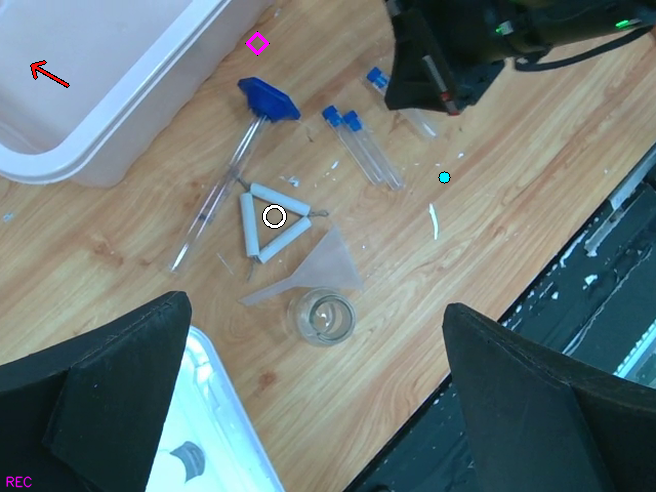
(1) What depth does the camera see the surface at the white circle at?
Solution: Estimated at 38.7 centimeters.
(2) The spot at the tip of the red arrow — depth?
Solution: It's roughly 35.6 centimeters from the lens.
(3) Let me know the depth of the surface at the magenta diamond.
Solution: It's 40.1 centimeters away.
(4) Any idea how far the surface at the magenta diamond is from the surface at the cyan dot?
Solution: 21.3 centimeters
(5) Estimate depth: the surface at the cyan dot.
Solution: It's about 42.5 centimeters away.
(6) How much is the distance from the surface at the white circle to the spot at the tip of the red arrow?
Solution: It's about 23.5 centimeters.
